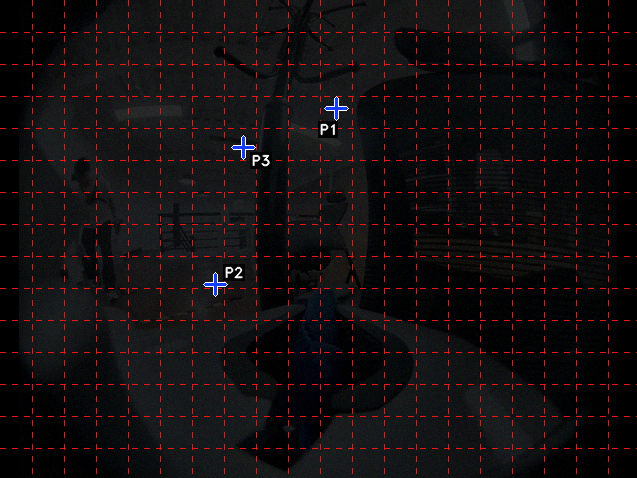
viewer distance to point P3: 10.1 feet.
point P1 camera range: 6.8 feet.
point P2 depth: 4.9 feet.
